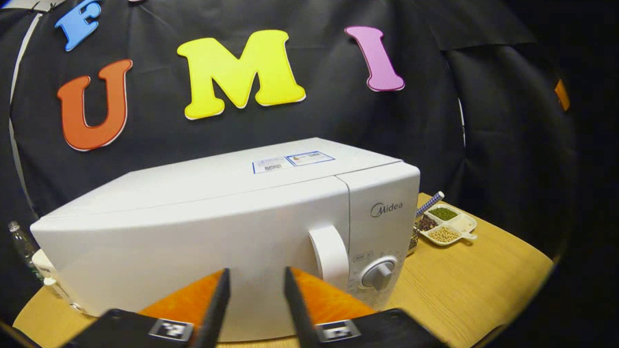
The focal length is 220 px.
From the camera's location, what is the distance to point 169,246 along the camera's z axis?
0.414ft

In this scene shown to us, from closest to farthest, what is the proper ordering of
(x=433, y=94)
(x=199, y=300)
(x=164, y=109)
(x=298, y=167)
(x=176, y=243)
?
(x=199, y=300), (x=176, y=243), (x=298, y=167), (x=164, y=109), (x=433, y=94)

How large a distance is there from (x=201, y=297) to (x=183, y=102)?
566mm

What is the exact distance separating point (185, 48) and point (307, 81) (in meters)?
0.38

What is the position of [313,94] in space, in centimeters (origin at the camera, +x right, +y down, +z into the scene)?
(2.1, -26.9, 61.4)

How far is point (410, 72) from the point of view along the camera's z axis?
2.179 feet

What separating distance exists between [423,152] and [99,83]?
3.618ft

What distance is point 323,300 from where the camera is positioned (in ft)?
0.34

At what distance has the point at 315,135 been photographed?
637mm

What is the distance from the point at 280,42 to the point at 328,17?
0.24 m

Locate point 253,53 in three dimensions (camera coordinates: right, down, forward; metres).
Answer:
(-0.143, -0.399, 0.531)

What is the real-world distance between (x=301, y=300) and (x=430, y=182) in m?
0.80

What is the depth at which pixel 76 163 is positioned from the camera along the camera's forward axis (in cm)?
35.9

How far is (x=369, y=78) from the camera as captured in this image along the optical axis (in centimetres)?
65.8

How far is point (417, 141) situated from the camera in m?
0.72

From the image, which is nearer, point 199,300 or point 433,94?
point 199,300

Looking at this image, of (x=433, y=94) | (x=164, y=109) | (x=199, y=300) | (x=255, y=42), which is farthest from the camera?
(x=433, y=94)

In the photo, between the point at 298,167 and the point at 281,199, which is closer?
the point at 281,199

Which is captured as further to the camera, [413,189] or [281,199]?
[413,189]

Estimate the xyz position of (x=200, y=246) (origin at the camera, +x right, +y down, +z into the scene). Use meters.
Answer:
(-0.075, 0.060, 0.134)

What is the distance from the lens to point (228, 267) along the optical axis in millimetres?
145

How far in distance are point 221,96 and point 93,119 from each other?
1.317 feet

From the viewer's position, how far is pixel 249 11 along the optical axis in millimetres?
493
